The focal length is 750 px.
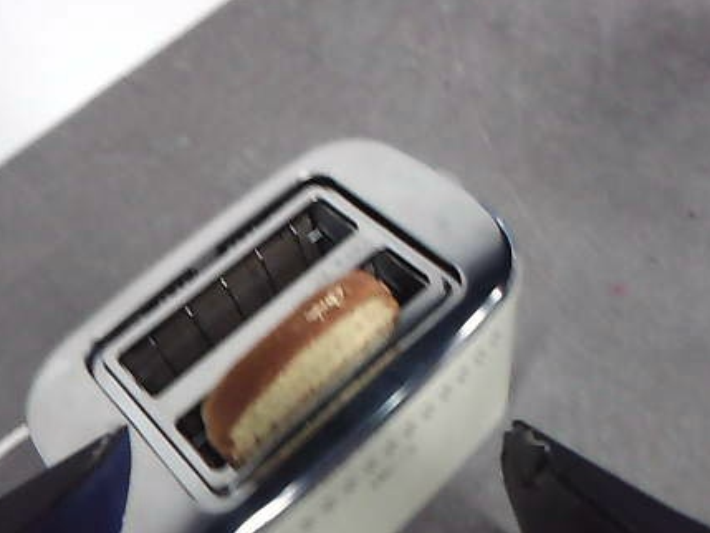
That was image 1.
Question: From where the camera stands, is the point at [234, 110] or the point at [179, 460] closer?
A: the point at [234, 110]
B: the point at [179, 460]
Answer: B: the point at [179, 460]

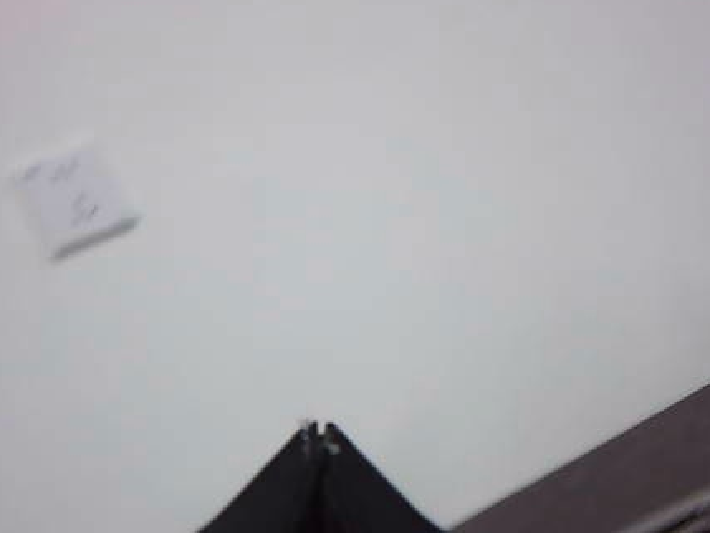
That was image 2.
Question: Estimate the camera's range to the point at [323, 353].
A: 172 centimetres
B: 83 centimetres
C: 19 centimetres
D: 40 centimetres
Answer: B: 83 centimetres

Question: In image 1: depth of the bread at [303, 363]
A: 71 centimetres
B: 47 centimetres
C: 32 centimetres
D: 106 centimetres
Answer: C: 32 centimetres

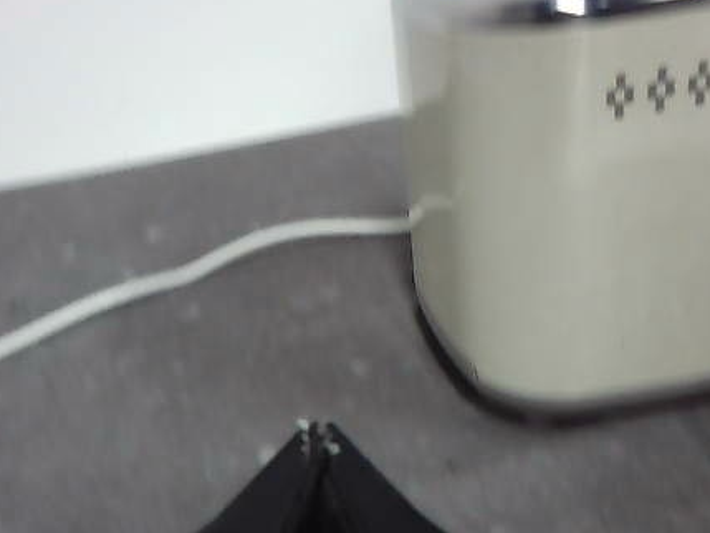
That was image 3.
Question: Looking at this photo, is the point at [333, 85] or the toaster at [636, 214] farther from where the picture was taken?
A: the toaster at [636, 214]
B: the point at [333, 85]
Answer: B: the point at [333, 85]

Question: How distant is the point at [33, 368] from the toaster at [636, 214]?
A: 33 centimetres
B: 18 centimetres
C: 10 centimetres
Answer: A: 33 centimetres

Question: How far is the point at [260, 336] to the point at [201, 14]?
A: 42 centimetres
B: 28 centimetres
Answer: A: 42 centimetres

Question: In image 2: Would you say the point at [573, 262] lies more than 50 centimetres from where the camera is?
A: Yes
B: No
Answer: A: Yes

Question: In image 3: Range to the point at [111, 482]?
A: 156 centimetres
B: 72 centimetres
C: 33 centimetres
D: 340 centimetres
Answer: C: 33 centimetres

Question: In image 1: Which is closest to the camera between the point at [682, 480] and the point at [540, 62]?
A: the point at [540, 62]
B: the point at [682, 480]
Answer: B: the point at [682, 480]

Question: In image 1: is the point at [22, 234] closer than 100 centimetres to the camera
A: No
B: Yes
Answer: B: Yes

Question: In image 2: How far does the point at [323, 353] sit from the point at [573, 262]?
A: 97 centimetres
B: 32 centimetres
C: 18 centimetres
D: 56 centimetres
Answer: B: 32 centimetres

